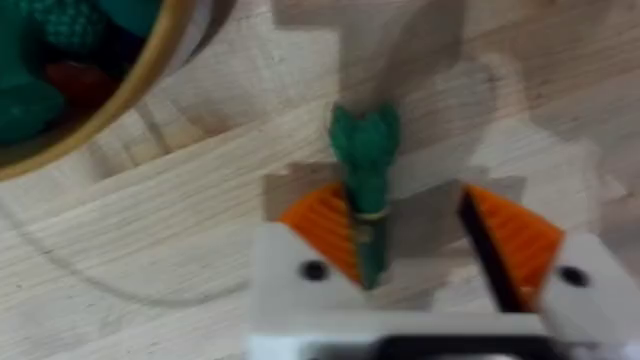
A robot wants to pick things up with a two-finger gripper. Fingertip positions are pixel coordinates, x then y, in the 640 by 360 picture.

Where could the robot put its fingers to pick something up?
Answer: [[323, 189], [403, 186]]

